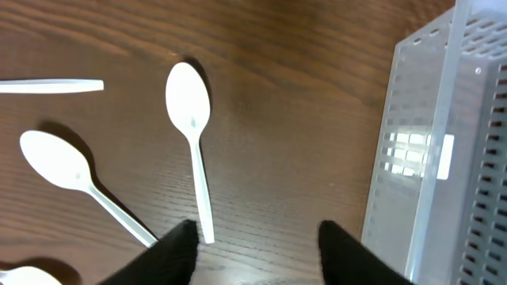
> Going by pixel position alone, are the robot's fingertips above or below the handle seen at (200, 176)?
below
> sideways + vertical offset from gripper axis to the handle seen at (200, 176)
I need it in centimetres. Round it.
left: 5 centimetres, down: 6 centimetres
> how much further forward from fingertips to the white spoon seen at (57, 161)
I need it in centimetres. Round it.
about 12 centimetres
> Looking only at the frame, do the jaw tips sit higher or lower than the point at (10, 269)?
higher
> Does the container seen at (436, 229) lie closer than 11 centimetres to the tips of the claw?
no
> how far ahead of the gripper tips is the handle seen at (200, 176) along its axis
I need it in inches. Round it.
about 5 inches
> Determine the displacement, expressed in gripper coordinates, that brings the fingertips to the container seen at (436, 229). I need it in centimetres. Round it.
right: 19 centimetres, down: 13 centimetres, forward: 13 centimetres
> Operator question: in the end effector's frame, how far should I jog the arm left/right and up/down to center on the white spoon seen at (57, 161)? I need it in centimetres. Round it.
left: 17 centimetres, down: 4 centimetres
